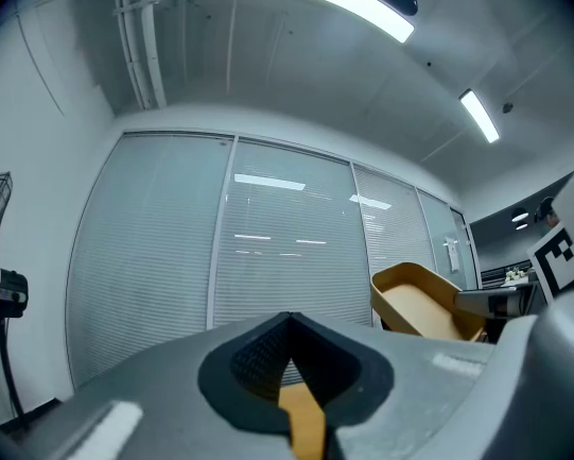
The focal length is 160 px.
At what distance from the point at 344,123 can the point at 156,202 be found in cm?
202.8

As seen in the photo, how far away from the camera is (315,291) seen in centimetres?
93.4

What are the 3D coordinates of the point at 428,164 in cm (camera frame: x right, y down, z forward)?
(241.8, -114.8, 212.1)

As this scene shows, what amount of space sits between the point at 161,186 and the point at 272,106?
1.296 metres

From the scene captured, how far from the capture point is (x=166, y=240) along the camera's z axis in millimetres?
797

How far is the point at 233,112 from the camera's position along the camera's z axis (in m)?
1.262

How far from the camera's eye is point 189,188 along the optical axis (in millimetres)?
939

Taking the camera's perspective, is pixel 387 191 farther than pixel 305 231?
Yes

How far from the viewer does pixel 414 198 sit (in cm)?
163.3

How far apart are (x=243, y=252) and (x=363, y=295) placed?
86.1 cm

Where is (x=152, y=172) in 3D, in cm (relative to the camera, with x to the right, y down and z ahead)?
(-94.3, -40.8, 89.8)

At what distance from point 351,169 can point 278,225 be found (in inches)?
36.87

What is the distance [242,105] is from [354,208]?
143.7cm

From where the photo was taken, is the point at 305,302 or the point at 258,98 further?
the point at 258,98

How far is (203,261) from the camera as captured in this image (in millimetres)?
822

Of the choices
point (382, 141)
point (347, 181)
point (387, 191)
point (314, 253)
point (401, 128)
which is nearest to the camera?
point (314, 253)

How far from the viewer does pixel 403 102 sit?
63.74 inches

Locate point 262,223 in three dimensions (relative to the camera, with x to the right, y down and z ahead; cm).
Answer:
(-15.2, -4.0, 99.1)

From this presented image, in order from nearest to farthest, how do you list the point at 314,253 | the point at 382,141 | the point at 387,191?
the point at 314,253 → the point at 387,191 → the point at 382,141

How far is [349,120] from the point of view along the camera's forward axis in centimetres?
171.8

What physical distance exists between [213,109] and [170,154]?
0.628 meters

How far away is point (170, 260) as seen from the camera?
0.770 metres
